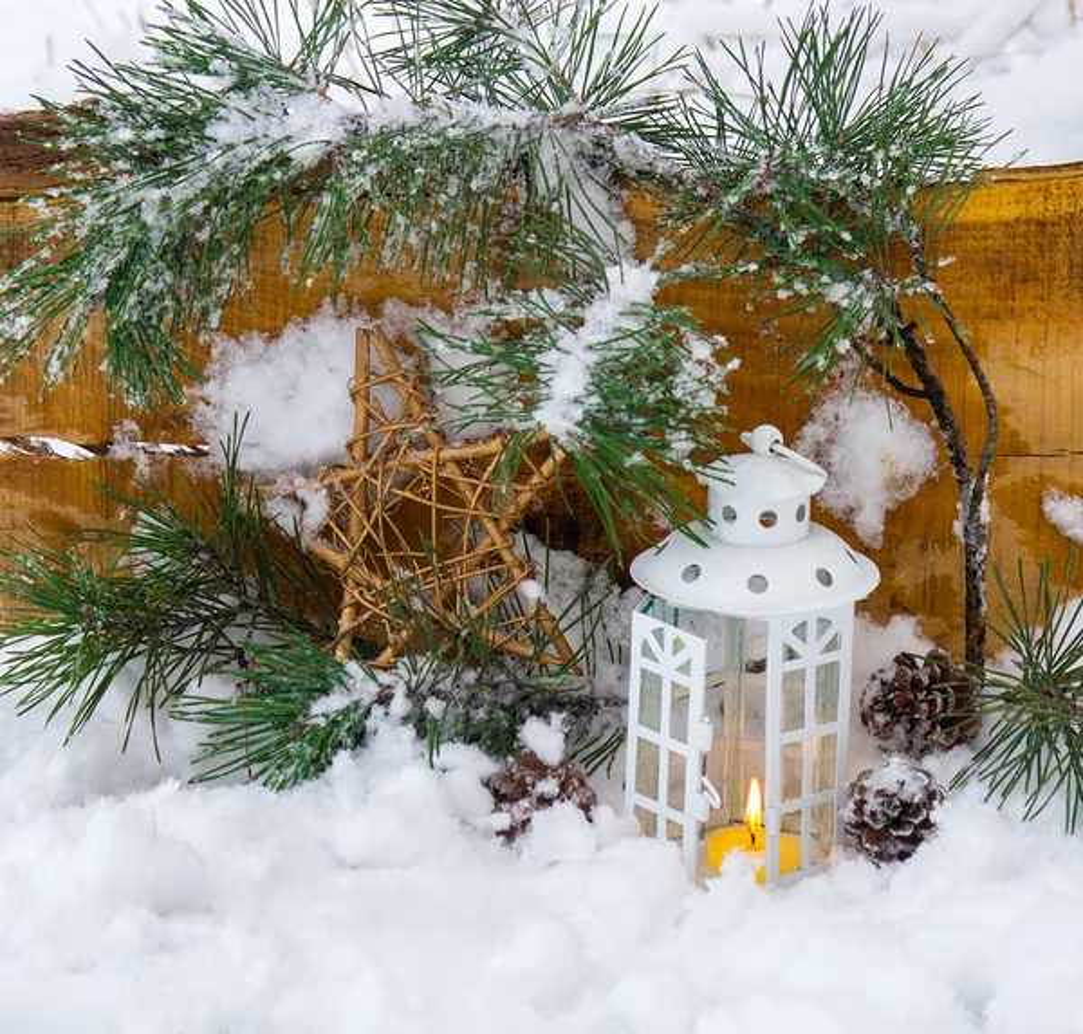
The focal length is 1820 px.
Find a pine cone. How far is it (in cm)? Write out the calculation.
Pixel: (921, 704)
Endpoints: (861, 702), (971, 706)
Size in the image = √((971 - 861)² + (706 - 702)²) = 110 px
Physical size ≈ 4.9 cm
Depth = focal length × physical size / size in the image = 1820 × 4.9 / 110 = 81.1 cm
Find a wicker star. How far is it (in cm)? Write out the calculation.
Pixel: (428, 520)
Endpoints: (360, 332), (497, 646)
Size in the image = √((497 - 360)² + (646 - 332)²) = 343 px
Physical size ≈ 15.6 cm
Depth = focal length × physical size / size in the image = 1820 × 15.6 / 343 = 82.8 cm
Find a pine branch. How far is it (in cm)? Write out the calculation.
Pixel: (592, 390)
Endpoints: (423, 322), (715, 441)
Size in the image = √((715 - 423)² + (441 - 322)²) = 315 px
Physical size ≈ 12.5 cm
Depth = focal length × physical size / size in the image = 1820 × 12.5 / 315 = 72.2 cm
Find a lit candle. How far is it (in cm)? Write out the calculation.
Pixel: (753, 841)
Endpoints: (712, 834), (800, 854)
Size in the image = √((800 - 712)² + (854 - 834)²) = 90 px
Physical size ≈ 3.8 cm
Depth = focal length × physical size / size in the image = 1820 × 3.8 / 90 = 76.8 cm
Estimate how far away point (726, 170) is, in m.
0.76
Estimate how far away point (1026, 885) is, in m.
0.71
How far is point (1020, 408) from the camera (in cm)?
84.0
